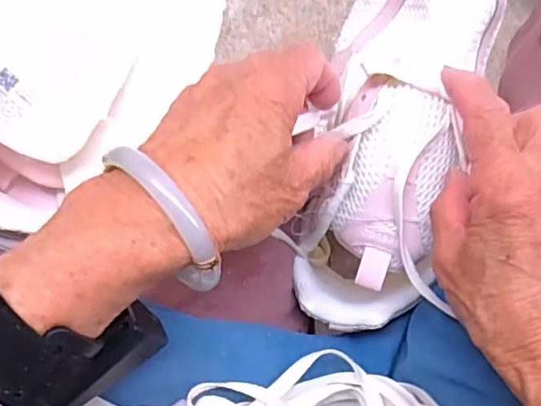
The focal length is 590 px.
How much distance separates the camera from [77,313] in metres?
0.211

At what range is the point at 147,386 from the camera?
11.81 inches

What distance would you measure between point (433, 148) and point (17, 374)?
0.725 ft

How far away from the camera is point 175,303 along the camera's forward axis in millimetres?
308

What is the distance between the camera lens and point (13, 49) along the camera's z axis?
0.334 m

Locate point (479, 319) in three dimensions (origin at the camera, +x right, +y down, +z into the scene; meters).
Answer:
(0.093, 0.052, 0.250)

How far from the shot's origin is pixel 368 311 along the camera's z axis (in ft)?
1.137

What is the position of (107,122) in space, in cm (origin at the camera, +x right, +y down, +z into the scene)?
(-9.0, -4.2, 35.0)

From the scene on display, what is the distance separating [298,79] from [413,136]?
8.0cm

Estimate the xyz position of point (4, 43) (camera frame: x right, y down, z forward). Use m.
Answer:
(-0.135, -0.079, 0.331)

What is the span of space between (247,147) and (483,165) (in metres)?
0.105

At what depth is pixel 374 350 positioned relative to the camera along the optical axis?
0.371 meters

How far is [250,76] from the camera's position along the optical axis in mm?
253

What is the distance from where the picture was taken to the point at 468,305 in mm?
255

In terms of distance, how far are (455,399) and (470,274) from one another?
0.305 ft

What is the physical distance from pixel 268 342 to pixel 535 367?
0.474ft

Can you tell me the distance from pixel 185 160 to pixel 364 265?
0.134 metres

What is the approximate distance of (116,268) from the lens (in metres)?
0.212
